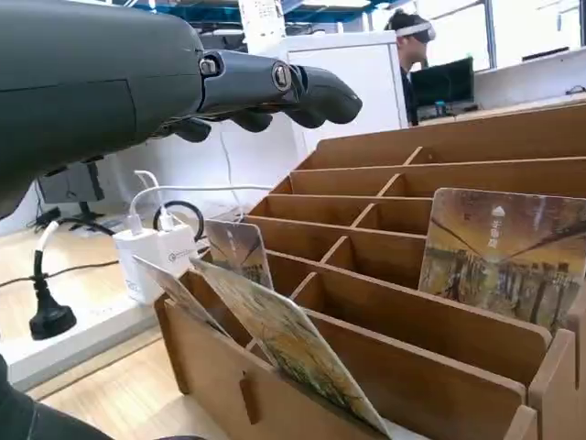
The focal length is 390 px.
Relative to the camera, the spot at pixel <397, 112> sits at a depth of 22.8 in.
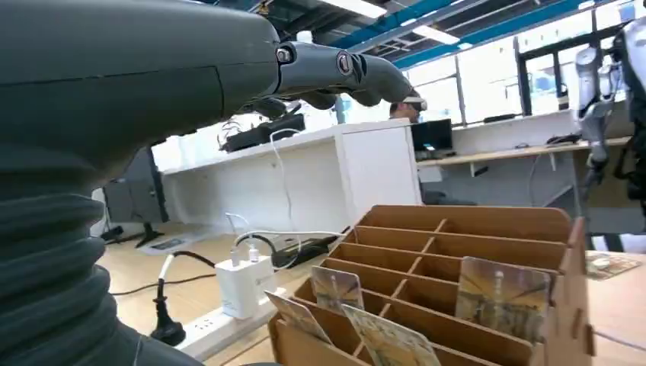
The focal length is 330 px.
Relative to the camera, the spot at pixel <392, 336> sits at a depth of 6.7 in.
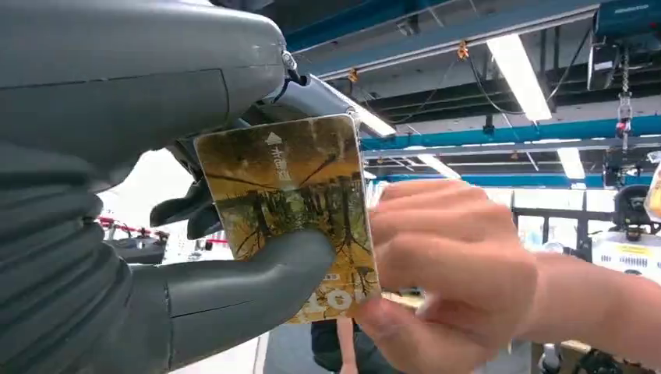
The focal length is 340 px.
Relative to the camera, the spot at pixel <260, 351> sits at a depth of 20.8 in.
